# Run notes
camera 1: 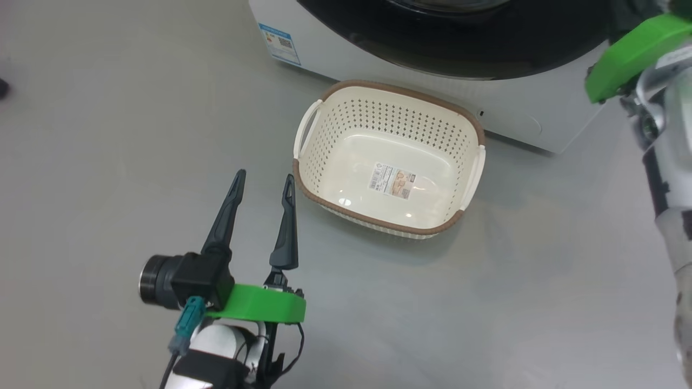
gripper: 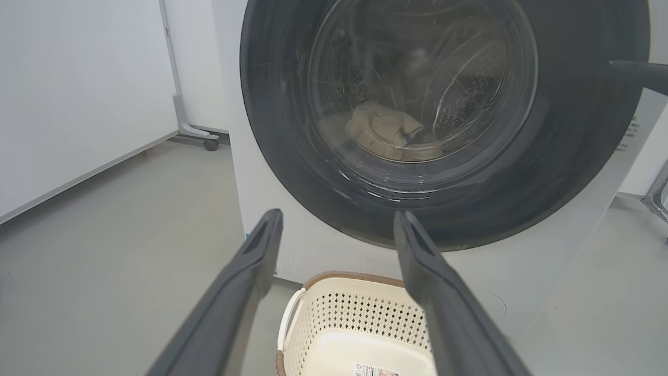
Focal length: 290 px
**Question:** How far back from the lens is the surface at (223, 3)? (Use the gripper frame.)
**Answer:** 39.3 cm

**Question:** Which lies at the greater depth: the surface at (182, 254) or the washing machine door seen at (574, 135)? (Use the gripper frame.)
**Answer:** the surface at (182, 254)

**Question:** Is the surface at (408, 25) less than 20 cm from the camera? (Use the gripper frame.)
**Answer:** no

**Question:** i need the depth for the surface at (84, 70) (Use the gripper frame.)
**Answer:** 88.1 cm

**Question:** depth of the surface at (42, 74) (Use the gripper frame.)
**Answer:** 76.1 cm

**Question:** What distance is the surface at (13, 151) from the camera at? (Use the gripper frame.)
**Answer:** 73.4 cm

